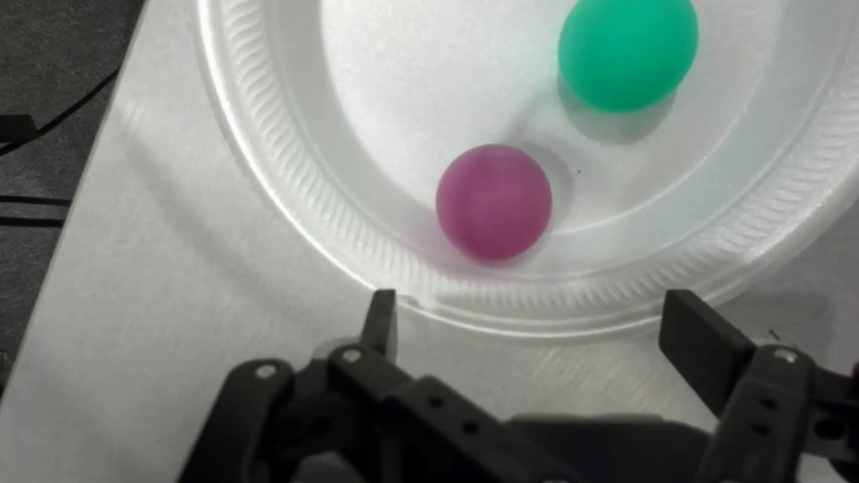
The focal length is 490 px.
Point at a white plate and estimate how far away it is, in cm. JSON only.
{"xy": [315, 167], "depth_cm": 18.2}
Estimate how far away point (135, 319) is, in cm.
22.5
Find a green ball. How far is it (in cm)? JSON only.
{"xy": [628, 51], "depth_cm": 14.3}
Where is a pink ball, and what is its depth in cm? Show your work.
Location: (494, 203)
Endpoints: (452, 243), (535, 161)
Span in the image = √((535 - 452)² + (243 - 161)²) = 117 px
Physical span ≈ 4.0 cm
Depth = focal length · physical span / span in the image = 490 · 4.0 / 117 = 16.8 cm
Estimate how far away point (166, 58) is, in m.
0.19
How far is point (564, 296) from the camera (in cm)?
18.9
